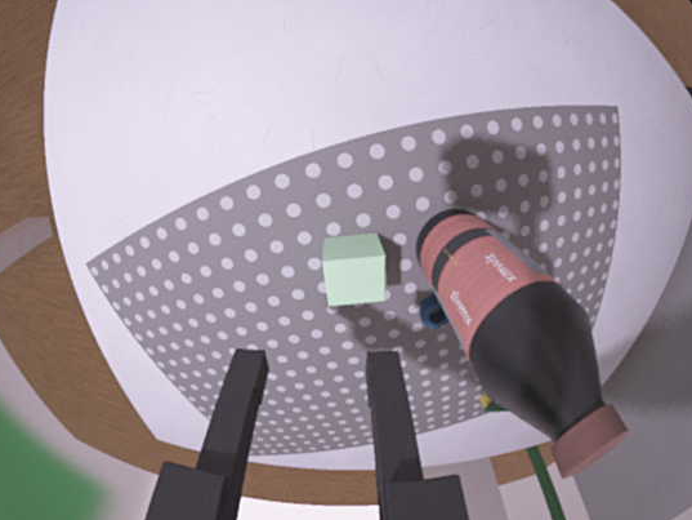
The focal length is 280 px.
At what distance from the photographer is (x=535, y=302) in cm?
9.3

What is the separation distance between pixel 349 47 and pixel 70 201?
0.279 meters

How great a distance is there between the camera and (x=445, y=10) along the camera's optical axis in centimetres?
13.1

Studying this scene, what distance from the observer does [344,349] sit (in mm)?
254

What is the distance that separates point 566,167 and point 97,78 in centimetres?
39.7

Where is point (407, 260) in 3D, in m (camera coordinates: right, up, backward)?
(0.048, 0.000, -0.214)

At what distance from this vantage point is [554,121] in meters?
0.163

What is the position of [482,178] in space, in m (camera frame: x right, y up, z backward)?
(0.102, 0.061, -0.186)

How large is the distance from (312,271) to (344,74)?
14.5cm

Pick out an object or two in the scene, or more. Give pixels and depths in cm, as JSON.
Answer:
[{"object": "block", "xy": [353, 269], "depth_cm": 17.0}, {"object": "nut", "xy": [434, 318], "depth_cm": 23.4}, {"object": "bottle", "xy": [521, 336], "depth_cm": 8.8}]

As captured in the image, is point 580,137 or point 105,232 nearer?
point 580,137

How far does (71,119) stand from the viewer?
0.138m

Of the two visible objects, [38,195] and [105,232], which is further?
[38,195]

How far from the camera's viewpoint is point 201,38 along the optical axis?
132mm

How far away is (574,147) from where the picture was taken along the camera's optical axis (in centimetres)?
17.1

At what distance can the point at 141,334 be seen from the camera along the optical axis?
24.2 centimetres

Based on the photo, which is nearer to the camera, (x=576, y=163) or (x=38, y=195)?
(x=576, y=163)
